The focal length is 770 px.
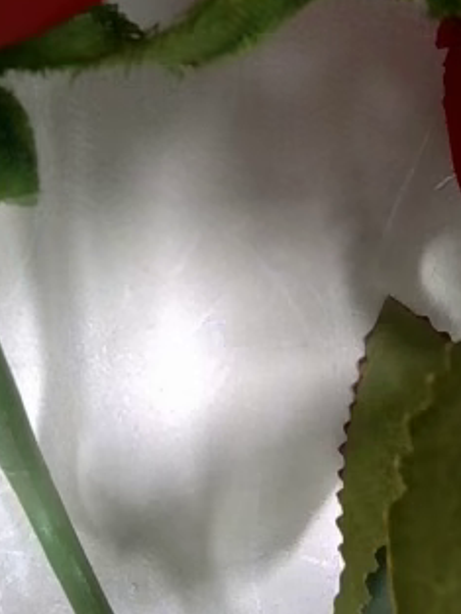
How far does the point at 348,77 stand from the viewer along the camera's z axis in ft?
0.290

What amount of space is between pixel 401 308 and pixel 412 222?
1.1cm

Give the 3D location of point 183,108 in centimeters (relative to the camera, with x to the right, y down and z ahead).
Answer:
(-0.5, -2.2, 8.6)

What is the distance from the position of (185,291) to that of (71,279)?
0.045ft

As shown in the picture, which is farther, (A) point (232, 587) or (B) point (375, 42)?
(A) point (232, 587)

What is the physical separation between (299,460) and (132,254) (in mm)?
37

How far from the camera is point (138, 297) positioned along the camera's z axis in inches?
3.64

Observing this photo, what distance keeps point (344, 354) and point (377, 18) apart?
0.041m

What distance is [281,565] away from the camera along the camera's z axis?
11.0 cm

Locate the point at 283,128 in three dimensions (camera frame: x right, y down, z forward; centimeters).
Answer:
(0.6, -2.1, 8.9)

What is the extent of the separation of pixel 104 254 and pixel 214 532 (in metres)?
0.042

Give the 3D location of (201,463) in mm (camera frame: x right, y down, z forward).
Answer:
(-4, 21, 102)

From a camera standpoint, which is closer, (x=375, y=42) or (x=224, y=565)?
(x=375, y=42)

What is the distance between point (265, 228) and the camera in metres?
0.093

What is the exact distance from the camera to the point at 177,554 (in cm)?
10.6

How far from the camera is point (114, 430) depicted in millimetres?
98

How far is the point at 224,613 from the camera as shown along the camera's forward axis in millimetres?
110

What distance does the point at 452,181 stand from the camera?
0.311 ft

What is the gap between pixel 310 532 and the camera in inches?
4.27

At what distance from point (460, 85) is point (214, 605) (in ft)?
0.251
